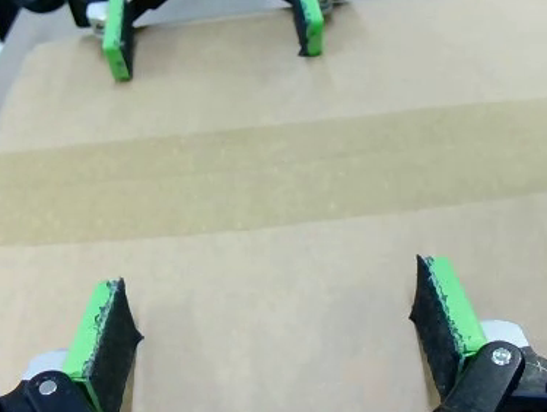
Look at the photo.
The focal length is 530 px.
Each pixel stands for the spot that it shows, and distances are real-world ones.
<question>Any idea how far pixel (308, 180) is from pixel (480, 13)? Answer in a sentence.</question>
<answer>Pixel (480, 13) lies at a distance from pixel (308, 180) of about 155 mm.</answer>
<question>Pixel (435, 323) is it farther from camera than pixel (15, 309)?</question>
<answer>No</answer>
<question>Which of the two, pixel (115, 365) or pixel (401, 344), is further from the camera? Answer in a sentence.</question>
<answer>From the camera's viewpoint, the farther of pixel (115, 365) and pixel (401, 344) is pixel (401, 344).</answer>
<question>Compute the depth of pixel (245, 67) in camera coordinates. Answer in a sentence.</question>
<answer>Pixel (245, 67) has a depth from the camera of 245 mm.</answer>
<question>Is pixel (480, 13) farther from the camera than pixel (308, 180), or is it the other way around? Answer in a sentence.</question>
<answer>Of pixel (480, 13) and pixel (308, 180), the camera is farther from pixel (480, 13).</answer>
